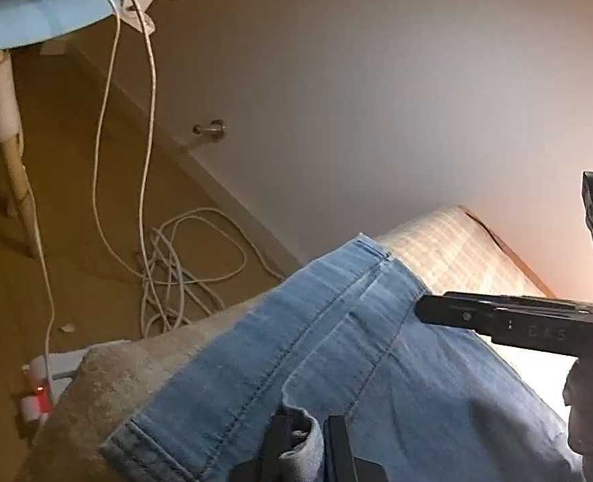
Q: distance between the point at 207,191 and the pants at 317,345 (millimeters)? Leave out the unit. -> 754
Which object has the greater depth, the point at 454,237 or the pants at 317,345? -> point at 454,237
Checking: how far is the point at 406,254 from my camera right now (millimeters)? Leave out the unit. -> 322
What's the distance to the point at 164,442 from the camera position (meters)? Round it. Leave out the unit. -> 0.11
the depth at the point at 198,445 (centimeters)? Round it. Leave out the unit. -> 12
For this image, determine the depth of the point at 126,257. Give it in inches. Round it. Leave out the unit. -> 26
